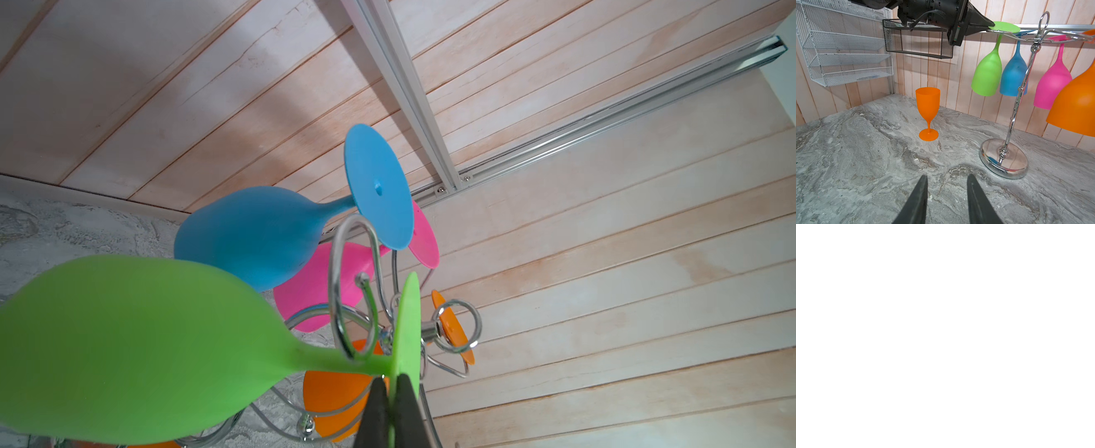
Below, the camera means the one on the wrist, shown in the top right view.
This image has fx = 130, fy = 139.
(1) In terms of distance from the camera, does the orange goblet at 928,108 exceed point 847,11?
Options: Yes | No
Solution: No
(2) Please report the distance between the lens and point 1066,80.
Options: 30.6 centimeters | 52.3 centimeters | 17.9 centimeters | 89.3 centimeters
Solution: 30.6 centimeters
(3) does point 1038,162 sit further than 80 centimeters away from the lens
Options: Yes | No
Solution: No
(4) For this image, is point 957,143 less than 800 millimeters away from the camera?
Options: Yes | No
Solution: Yes
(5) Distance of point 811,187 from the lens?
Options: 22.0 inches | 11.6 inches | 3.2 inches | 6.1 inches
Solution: 11.6 inches
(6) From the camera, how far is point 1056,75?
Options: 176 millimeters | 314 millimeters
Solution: 314 millimeters
